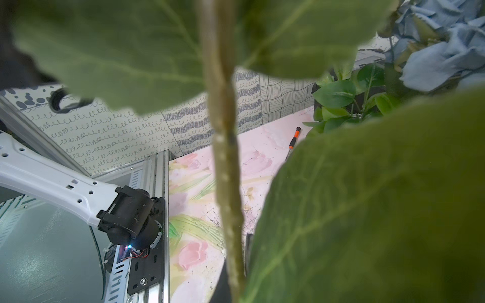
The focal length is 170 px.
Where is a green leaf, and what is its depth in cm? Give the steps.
Position in the image: (336, 95)
Edge pixels: (331, 82), (339, 107)
Apparent span = sqrt((339 - 331)^2 + (107 - 82)^2) = 26 px
Real span: about 3.9 cm
Distance from the camera = focal length * real span / apparent span = 170 * 3.9 / 26 = 25.5 cm
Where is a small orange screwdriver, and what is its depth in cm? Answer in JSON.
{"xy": [298, 128], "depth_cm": 58.2}
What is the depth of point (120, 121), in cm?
53.8
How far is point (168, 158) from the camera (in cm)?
62.1
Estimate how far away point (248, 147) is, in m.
0.58
